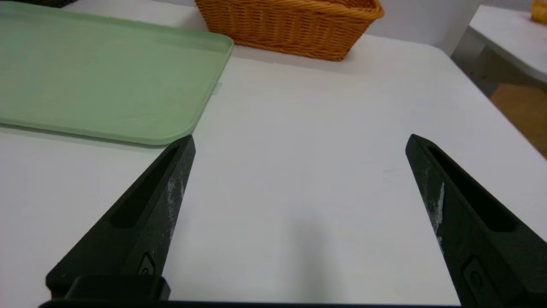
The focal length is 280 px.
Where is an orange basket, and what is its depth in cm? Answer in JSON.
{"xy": [310, 28], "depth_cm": 40.5}
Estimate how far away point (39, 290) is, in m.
0.160
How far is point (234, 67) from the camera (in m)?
0.390
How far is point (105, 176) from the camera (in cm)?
22.6
